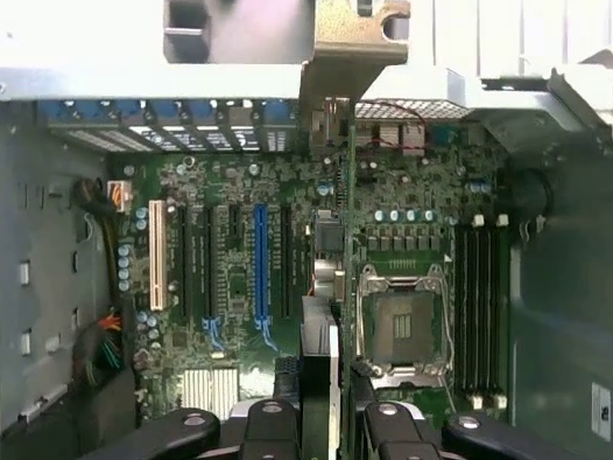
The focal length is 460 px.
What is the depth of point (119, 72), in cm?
21.9
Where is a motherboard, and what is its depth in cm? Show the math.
Location: (229, 235)
Opposite edges: (119, 272), (469, 272)
Apparent span = 469 - 119 = 350 px
Real span ≈ 28.3 cm
Distance from the camera = focal length * real span / apparent span = 460 * 28.3 / 350 = 37.2 cm
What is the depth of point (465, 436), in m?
0.094
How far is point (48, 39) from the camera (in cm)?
38.3
